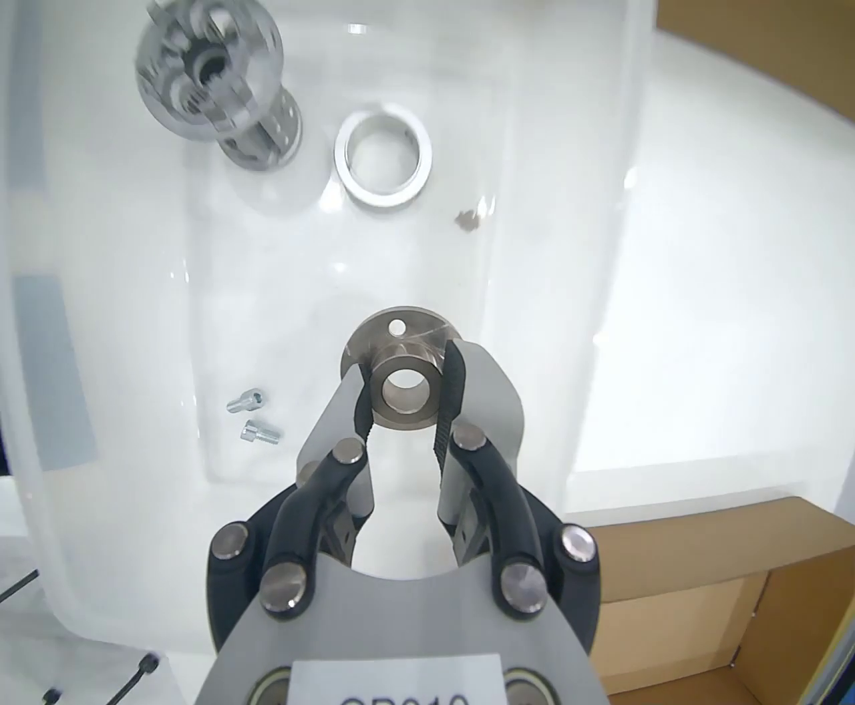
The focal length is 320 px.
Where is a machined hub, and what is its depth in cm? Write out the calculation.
Position in the image: (214, 94)
Edge pixels: (137, 85), (282, 85)
Size in pixels = 282 - 137 = 145 px
Physical size: about 5.4 cm
Depth = focal length * physical size / size in pixels = 320 * 5.4 / 145 = 11.9 cm
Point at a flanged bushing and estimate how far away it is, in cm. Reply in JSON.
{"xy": [400, 331], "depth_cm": 12.7}
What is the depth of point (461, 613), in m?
0.053
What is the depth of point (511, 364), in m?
0.198
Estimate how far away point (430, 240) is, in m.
0.182
